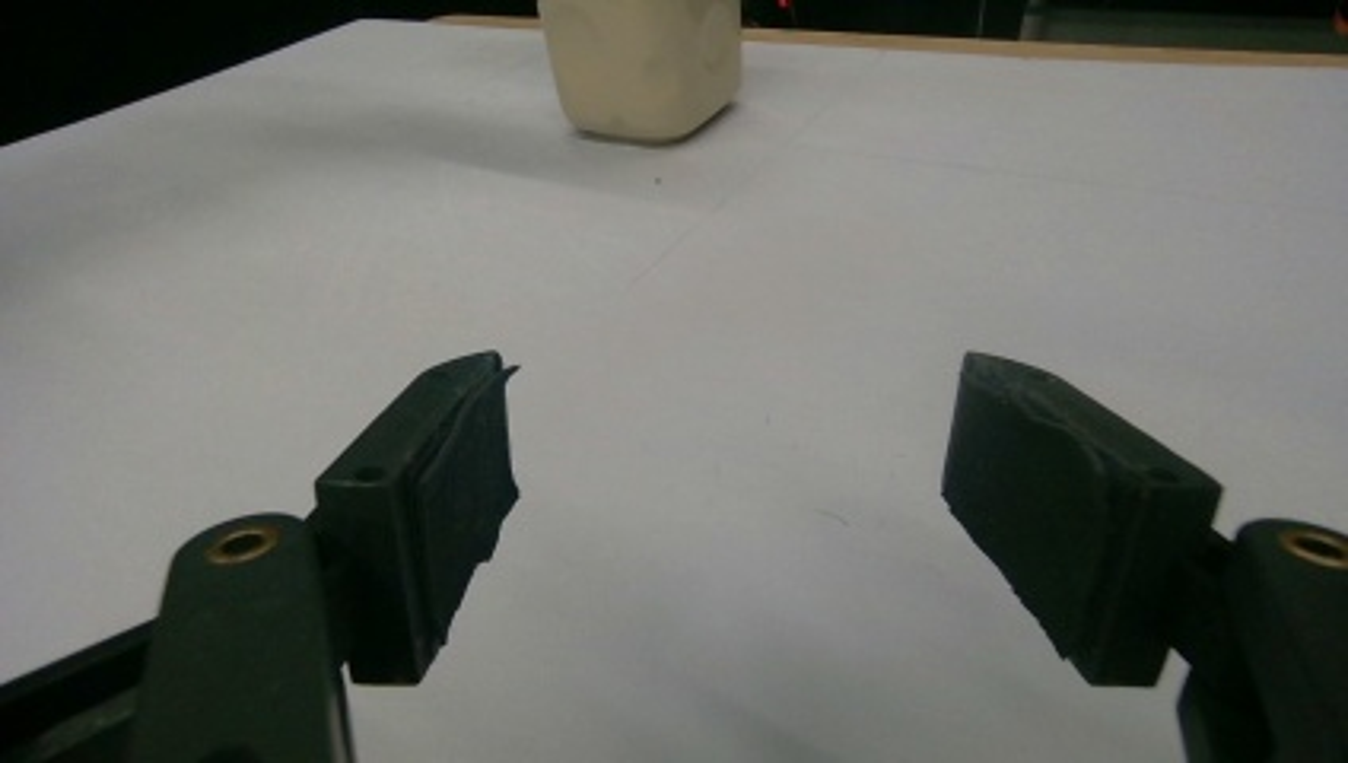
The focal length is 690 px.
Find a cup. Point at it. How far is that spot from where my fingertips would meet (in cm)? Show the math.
Where the fingertips would meet: pixel (727, 421), depth: about 11.2 cm
Cup: pixel (640, 61), depth: about 31.3 cm
Ahead = object depth - fingertip depth = 31.3 - 11.2 = 20.1 cm
Right of the fingertips: about -2.3 cm
Down from the fingertips: about -15.1 cm
Distance = sqrt(ahead^2 + right^2 + down^2) = sqrt(20.1^2 + (-2.3)^2 + (-15.1)^2) = 25.2 cm
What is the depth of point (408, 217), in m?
0.315
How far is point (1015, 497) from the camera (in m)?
0.085
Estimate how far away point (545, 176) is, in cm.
33.3
